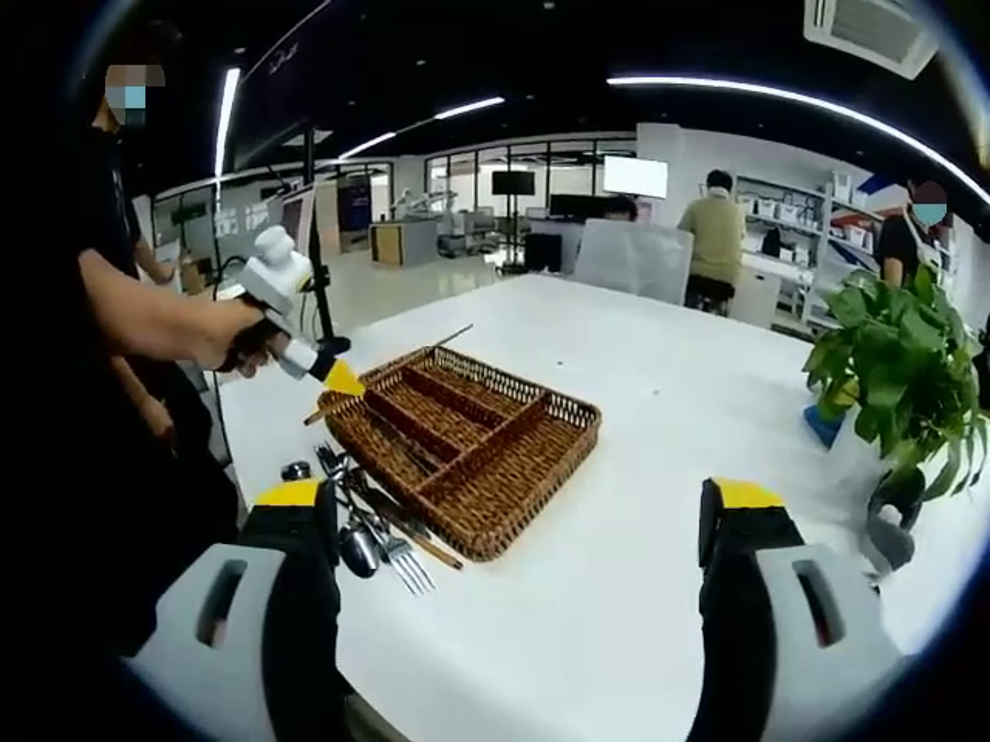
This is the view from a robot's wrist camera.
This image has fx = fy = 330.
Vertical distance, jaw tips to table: 204 millimeters
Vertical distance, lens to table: 309 millimeters
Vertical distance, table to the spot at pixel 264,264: 275 millimeters
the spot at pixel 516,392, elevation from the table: 20 millimeters
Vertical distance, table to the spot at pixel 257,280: 262 millimeters
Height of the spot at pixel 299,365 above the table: 176 millimeters
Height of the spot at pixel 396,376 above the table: 22 millimeters
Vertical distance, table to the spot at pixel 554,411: 17 millimeters
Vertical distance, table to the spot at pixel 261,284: 258 millimeters
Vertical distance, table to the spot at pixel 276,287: 251 millimeters
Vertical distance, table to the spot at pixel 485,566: 0 millimeters
